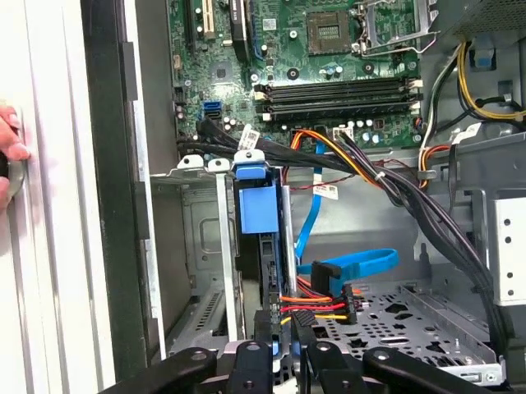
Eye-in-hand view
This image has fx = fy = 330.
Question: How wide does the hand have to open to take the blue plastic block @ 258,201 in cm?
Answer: 2.1 centimeters

